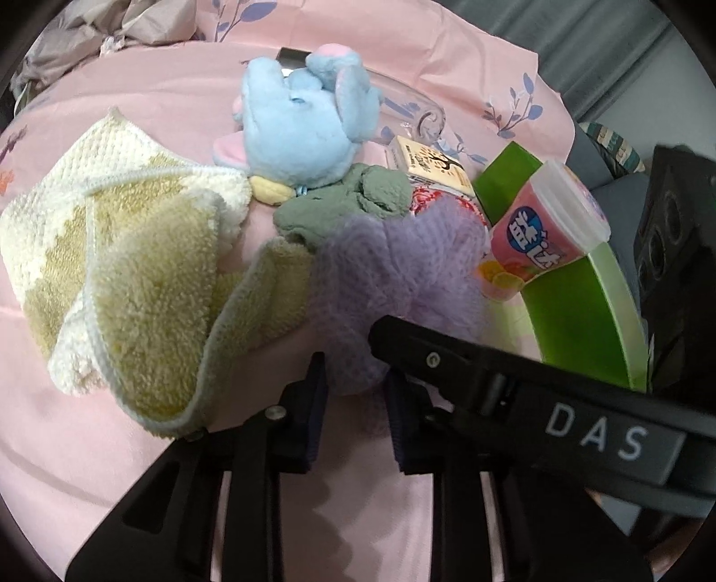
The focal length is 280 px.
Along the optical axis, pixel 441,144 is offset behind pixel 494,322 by 11 centimetres.
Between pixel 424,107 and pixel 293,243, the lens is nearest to pixel 293,243.
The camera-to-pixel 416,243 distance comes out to 12 centimetres.
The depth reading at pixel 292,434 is 7 centimetres.
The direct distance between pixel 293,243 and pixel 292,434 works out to 8 centimetres.
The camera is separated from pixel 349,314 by 11 centimetres.
